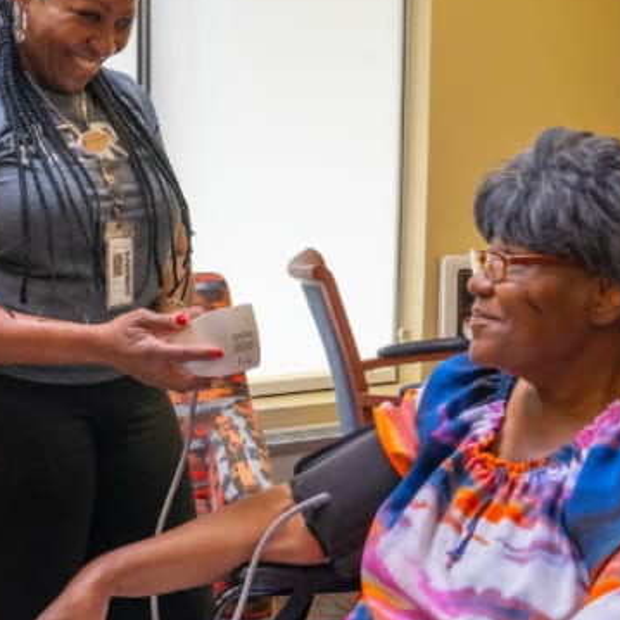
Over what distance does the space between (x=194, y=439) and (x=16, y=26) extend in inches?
14.9

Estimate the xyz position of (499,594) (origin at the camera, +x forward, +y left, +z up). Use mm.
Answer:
(1036, -151, -227)

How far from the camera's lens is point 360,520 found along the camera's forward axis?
1.13 metres

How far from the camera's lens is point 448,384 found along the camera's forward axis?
1.13m

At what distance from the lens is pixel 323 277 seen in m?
1.15

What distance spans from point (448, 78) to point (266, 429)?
0.35m

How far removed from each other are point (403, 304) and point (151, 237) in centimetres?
23

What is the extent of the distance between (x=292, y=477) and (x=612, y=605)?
302 millimetres

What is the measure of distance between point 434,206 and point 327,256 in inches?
4.0

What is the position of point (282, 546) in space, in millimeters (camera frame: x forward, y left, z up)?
(1150, 24, -209)

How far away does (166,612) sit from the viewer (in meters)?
1.14

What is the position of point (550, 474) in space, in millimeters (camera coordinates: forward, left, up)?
(1052, -193, -132)

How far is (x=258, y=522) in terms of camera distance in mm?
1148

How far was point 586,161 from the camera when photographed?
103 cm

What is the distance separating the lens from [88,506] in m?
1.12

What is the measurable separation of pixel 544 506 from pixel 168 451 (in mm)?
325

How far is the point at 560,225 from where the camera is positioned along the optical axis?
40.0 inches

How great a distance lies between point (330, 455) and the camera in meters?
1.15
